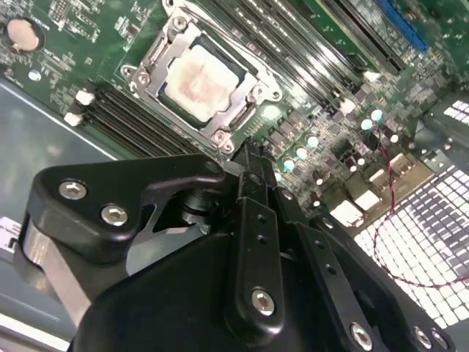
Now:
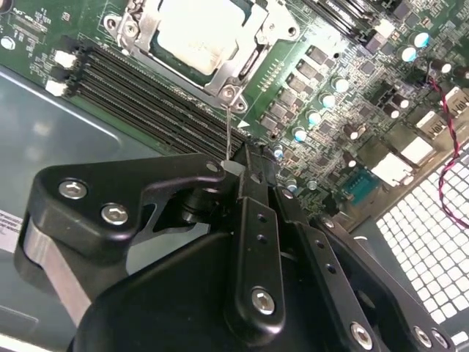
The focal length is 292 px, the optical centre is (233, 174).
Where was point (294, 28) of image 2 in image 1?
[277, 93]
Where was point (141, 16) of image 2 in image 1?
[153, 70]
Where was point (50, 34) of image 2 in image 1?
[72, 72]
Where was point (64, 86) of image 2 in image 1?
[81, 117]
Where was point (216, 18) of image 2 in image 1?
[215, 80]
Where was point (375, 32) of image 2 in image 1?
[340, 107]
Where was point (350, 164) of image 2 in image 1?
[315, 204]
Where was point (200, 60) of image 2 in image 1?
[198, 109]
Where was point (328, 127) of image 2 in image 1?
[300, 171]
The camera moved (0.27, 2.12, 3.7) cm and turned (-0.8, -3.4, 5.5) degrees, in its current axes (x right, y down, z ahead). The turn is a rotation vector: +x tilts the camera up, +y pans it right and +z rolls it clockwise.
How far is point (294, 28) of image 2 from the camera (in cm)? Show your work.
Match in image 1: (277, 93)
Lens distortion: small
Without the rotation = (277, 93) rotated by (0.8, 3.4, -5.5) degrees = (287, 83)
Shift in y = 83 - 28 = 55 px
Pixels from centre = 83 - 174 = -91 px
Depth = (focal length * move down - pixels from centre * move ahead) / shift = (292 * 2.12 - (-91) * 3.7) / 55 = (619.04 - (-336.7)) / 55 = 955.74 / 55 = 17.4 cm
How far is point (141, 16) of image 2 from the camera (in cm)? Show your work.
Match in image 1: (153, 70)
Lens distortion: small
Without the rotation = (153, 70) rotated by (0.8, 3.4, -5.5) degrees = (161, 74)
Shift in y = 74 - 16 = 58 px
Pixels from centre = 74 - 174 = -100 px
Depth = (focal length * move down - pixels from centre * move ahead) / shift = (292 * 2.12 - (-100) * 3.7) / 58 = (619.04 - (-370)) / 58 = 989.04 / 58 = 17.1 cm
